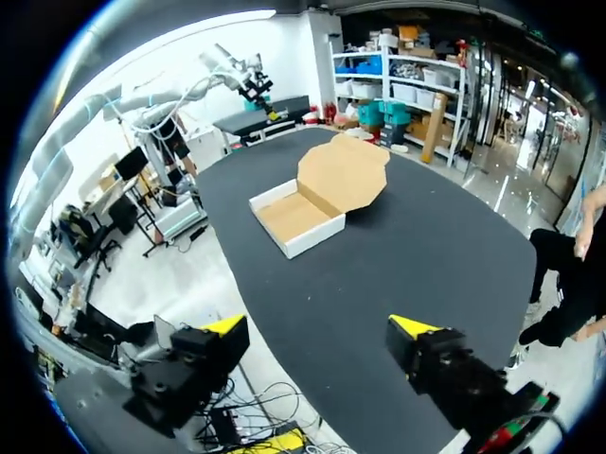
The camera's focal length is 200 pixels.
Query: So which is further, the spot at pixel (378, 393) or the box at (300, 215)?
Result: The box at (300, 215).
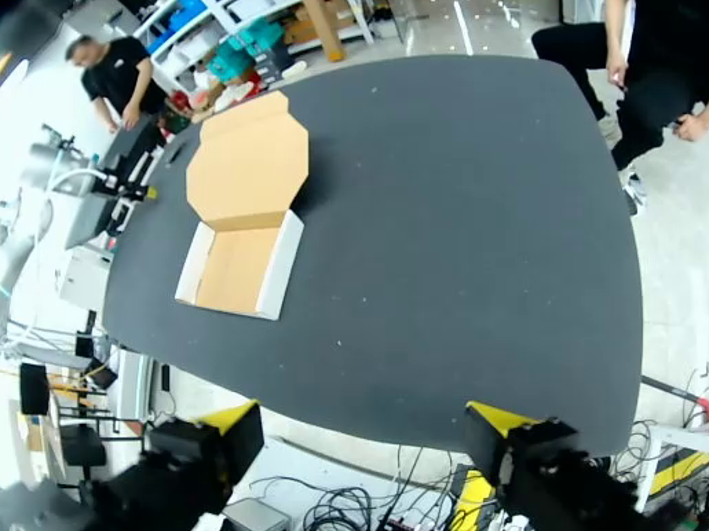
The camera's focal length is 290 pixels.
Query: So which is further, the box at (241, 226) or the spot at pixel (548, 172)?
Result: The box at (241, 226).
